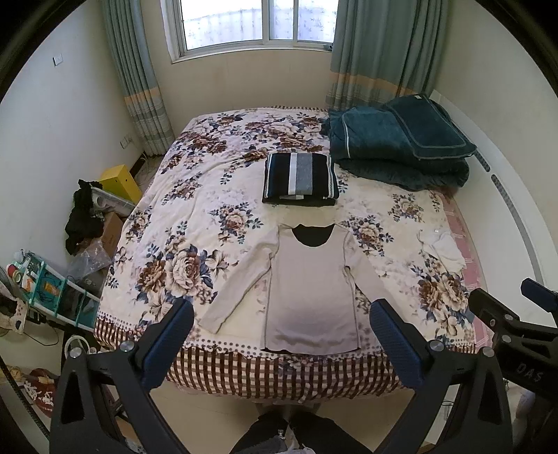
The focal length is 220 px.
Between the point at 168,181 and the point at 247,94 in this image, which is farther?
the point at 247,94

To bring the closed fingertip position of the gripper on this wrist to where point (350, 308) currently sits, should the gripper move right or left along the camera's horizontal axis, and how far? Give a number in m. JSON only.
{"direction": "right", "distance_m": 0.246}

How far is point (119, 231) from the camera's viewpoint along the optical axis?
1342 millimetres

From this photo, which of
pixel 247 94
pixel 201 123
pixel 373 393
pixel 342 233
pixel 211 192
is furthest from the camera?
pixel 247 94

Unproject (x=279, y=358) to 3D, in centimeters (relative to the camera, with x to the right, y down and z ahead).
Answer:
(-0.1, 38.2, 60.0)

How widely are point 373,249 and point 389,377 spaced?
1.684 feet

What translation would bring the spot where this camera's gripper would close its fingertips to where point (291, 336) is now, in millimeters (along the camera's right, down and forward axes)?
(36, 288, 513)

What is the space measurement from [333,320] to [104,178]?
192.6 centimetres

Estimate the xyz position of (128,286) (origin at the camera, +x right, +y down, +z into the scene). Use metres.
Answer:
(-0.630, 0.205, 0.712)

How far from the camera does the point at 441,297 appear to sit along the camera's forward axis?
69.6 cm

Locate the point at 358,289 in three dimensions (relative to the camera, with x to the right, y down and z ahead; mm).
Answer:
(288, 192, 738)

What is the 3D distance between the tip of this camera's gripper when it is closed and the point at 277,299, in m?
0.61

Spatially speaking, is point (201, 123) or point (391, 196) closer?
point (391, 196)

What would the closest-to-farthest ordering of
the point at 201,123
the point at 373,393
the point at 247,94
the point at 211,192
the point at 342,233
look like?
1. the point at 373,393
2. the point at 342,233
3. the point at 211,192
4. the point at 201,123
5. the point at 247,94

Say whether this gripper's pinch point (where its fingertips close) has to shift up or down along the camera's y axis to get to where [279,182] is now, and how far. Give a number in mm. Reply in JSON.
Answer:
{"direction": "up", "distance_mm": 260}

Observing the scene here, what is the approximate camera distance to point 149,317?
0.65 metres

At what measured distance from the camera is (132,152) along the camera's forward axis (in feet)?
5.63

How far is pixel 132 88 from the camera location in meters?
1.22

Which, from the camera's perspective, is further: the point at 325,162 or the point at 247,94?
the point at 247,94

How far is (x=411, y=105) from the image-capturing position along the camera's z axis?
3.128 ft

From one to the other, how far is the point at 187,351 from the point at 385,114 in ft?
4.84

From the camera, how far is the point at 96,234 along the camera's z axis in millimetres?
1125

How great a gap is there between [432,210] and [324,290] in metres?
0.78

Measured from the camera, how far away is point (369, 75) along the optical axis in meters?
1.22

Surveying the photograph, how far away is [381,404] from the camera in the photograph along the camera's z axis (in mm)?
849

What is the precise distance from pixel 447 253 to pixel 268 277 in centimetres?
84.9

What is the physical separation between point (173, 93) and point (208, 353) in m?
2.07
